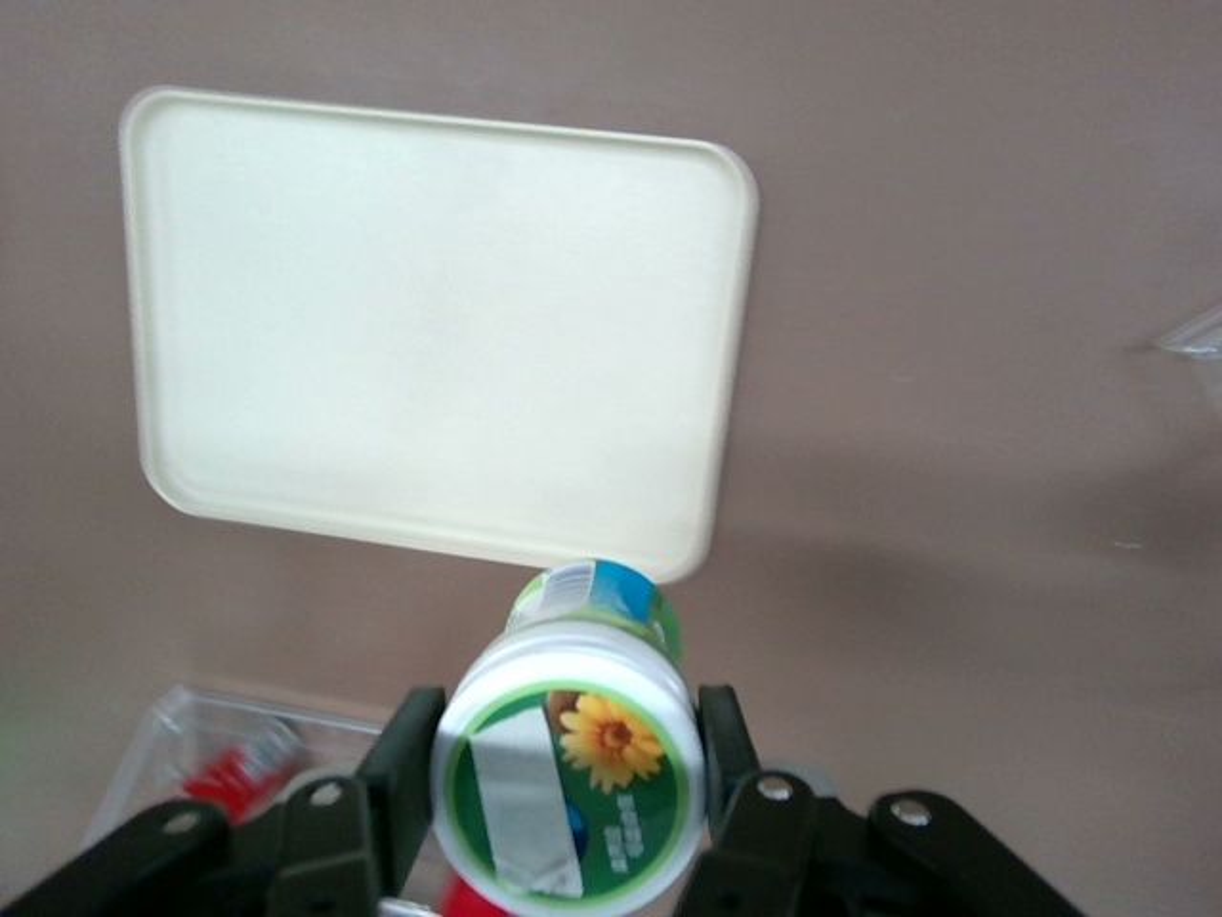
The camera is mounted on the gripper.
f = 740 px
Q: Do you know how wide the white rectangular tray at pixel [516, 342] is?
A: 27.3 cm
